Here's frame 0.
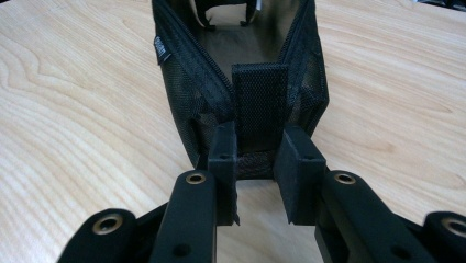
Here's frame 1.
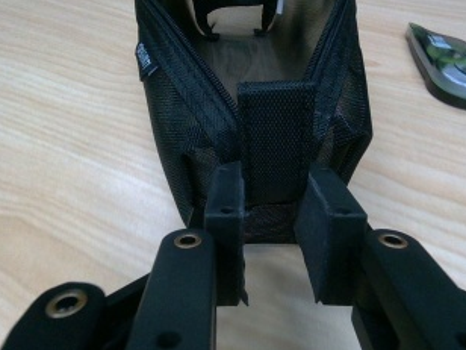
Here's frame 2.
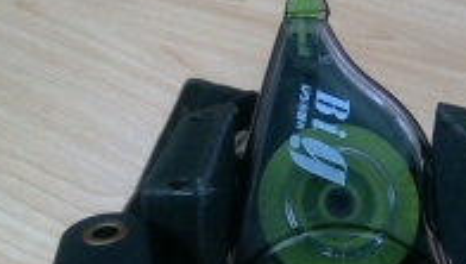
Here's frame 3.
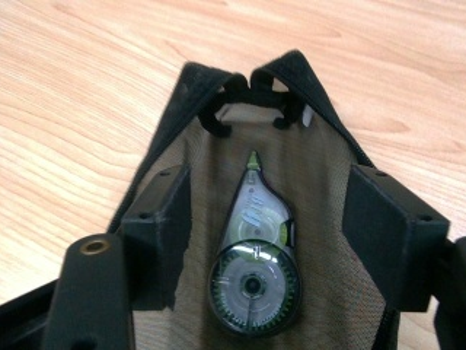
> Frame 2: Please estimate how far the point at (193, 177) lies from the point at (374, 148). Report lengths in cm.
3.2 cm
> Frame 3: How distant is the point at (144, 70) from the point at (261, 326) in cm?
19.4 cm
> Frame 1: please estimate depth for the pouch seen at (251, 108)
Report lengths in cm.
7.9 cm
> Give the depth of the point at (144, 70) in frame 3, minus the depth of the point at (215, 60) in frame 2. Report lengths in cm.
-6.2 cm
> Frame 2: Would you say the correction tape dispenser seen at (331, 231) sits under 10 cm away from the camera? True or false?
true
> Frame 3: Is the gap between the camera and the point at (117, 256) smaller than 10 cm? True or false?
true
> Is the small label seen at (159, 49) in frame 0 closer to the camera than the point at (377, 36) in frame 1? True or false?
true
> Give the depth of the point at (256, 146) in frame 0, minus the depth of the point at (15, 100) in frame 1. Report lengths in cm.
-12.4 cm
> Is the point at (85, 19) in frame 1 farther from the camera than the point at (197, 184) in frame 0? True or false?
true
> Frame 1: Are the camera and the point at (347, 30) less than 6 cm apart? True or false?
false
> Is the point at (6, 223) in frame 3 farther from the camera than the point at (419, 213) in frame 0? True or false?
true
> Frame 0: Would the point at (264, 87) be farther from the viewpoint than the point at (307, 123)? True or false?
false
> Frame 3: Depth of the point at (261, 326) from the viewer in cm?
15.0 cm
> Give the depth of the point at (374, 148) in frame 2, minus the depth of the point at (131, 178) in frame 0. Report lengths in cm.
-6.6 cm
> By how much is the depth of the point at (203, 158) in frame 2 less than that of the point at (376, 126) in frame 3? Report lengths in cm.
12.9 cm
